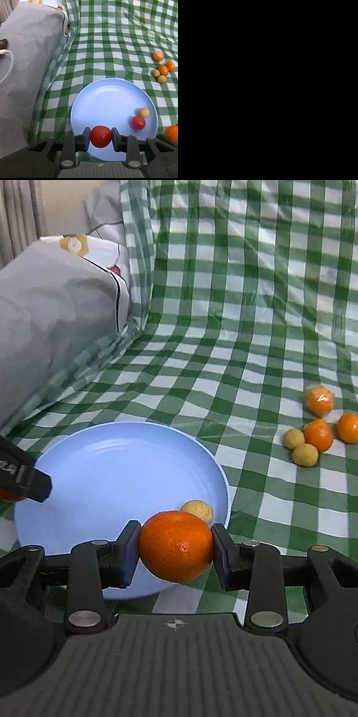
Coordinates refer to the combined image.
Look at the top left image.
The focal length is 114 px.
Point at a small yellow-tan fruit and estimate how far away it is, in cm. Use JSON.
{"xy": [144, 112], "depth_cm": 25.1}
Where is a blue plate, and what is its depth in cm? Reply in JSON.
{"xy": [104, 98], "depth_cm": 27.6}
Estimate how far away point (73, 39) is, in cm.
37.8
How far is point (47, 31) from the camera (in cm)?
25.0
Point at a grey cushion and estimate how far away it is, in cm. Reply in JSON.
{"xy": [20, 69], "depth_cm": 17.4}
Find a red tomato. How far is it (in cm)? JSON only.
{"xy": [100, 136], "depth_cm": 13.0}
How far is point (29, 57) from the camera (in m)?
0.196
